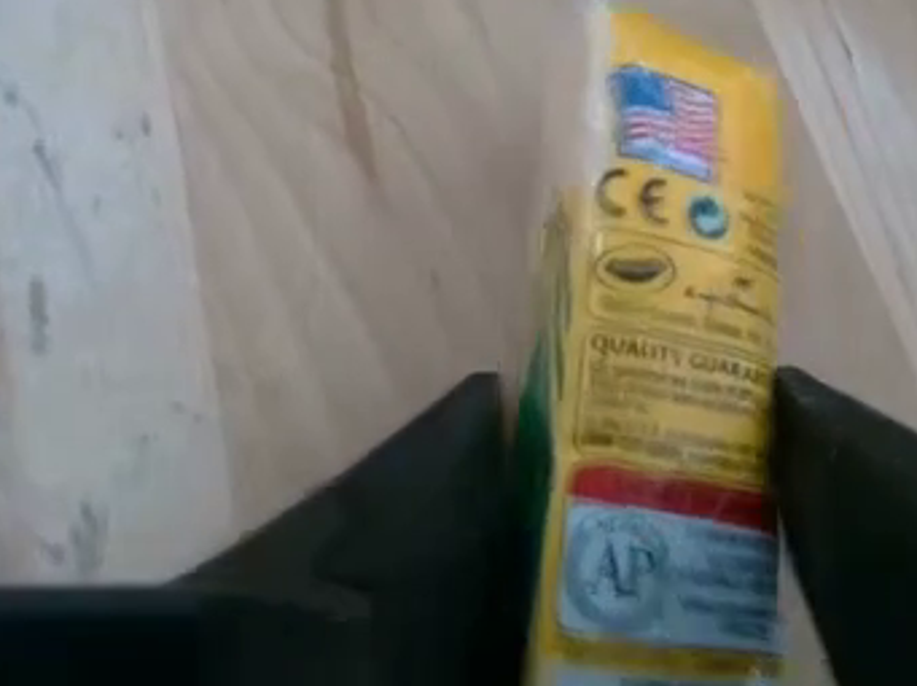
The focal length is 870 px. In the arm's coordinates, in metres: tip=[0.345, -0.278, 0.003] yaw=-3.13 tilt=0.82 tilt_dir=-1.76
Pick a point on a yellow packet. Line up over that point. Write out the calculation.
Yellow packet: at (662, 337)
Where the gripper would land: (628, 402)
Offset right in the picture ≈ -0.002 m
Offset up in the picture ≈ 0.002 m
Picture right, in the arm's axes = (cos(yaw), sin(yaw)) = (cos(-3.13), sin(-3.13)) = (-1.000, -0.012)
Picture up, in the arm's axes = (-sin(yaw), cos(yaw)) = (0.012, -1.000)
Move = offset right * picture right + offset up * picture up = -0.002 * (-1.000, -0.012) + 0.002 * (0.012, -1.000) = (0.002, -0.002) m
Goal = tip + move = (0.345, -0.278) + (0.002, -0.002) = (0.347, -0.280) m
Length of the move = sqrt(0.002^2 + (-0.002)^2) = 0.003 m
Lined up to begin with (within 0.02 m)? 0.003 < 0.02, so yes
